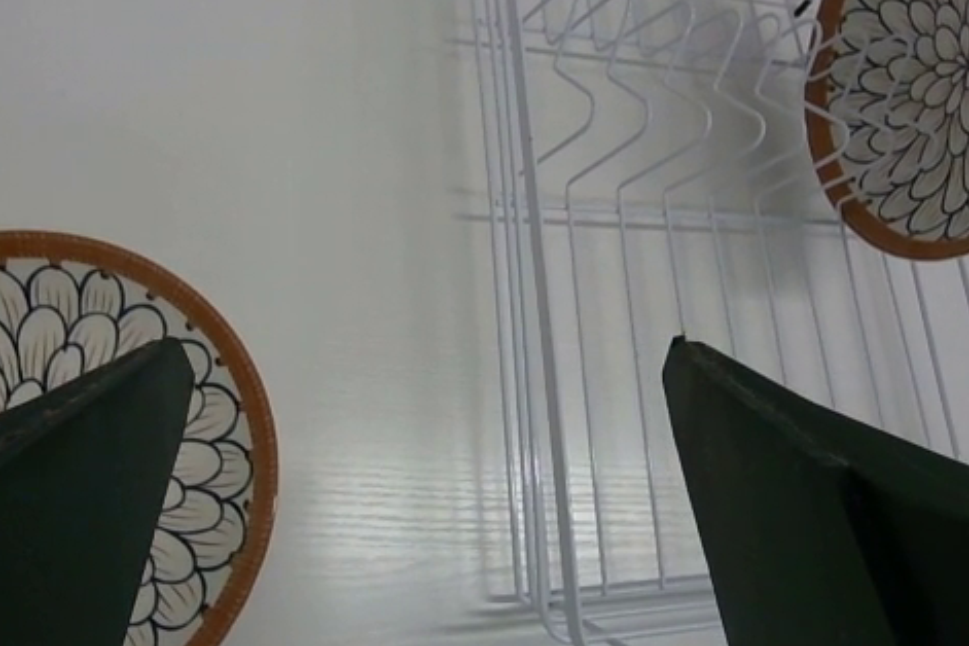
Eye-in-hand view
Check whether the dish rack seen at (649, 46) sits less than 20 cm away from the jaw tips.
=> no
Straight-line distance, gripper fingertips to the plate seen at (959, 60)?
=> I estimate 37.3 cm.
